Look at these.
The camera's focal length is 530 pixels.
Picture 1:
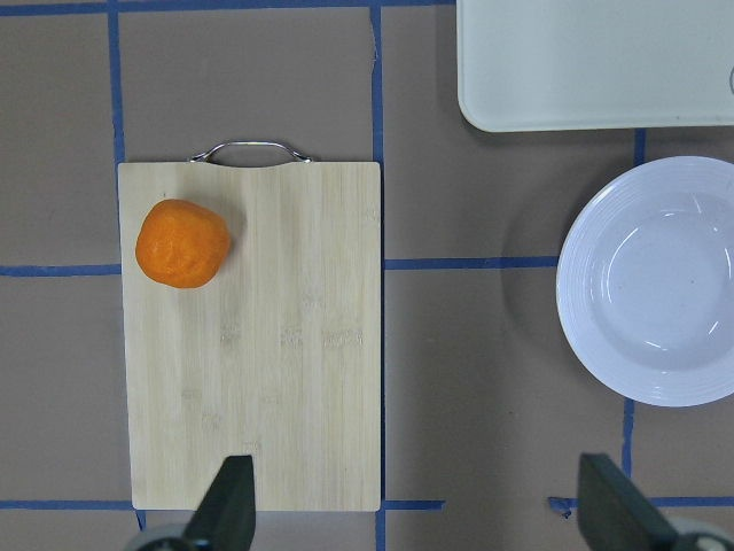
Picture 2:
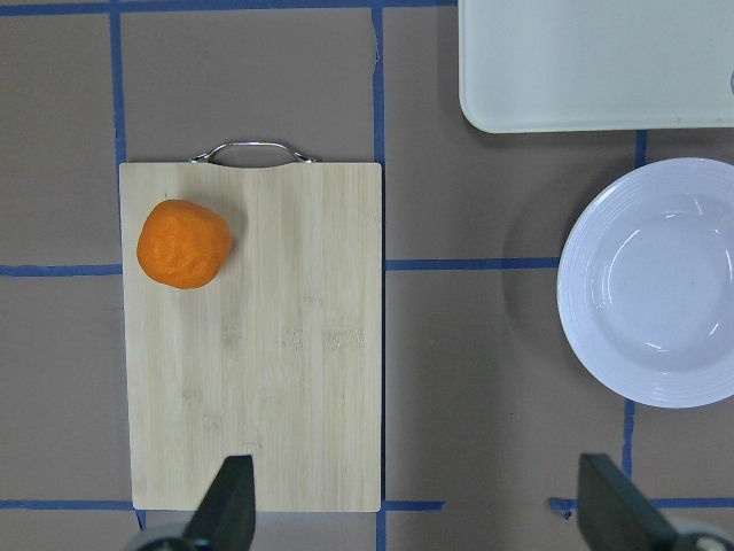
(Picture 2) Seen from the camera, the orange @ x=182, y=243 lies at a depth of 42.3 centimeters.
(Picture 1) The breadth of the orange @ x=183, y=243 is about 7.1 centimeters.
